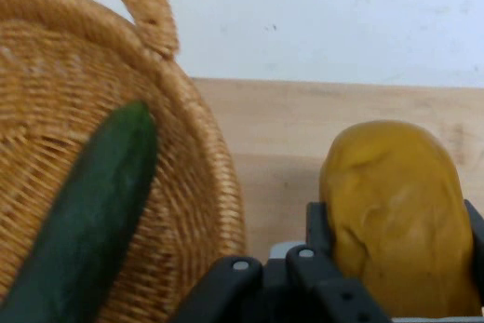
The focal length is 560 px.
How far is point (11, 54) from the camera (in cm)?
28.7
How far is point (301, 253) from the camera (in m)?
0.150
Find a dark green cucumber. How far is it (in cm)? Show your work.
Pixel: (80, 242)
Endpoints: (40, 231), (118, 270)
Size in the image = sqrt((118 - 40)^2 + (270 - 231)^2) = 87 px
Real size: about 3.6 cm
Depth = focal length * real size / size in the image = 560 * 3.6 / 87 = 23.2 cm
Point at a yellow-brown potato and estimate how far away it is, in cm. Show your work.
Pixel: (398, 214)
Endpoints: (334, 236), (465, 210)
Size in the image = sqrt((465 - 334)^2 + (236 - 210)^2) = 134 px
Real size: about 4.0 cm
Depth = focal length * real size / size in the image = 560 * 4.0 / 134 = 16.7 cm
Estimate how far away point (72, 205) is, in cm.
24.1
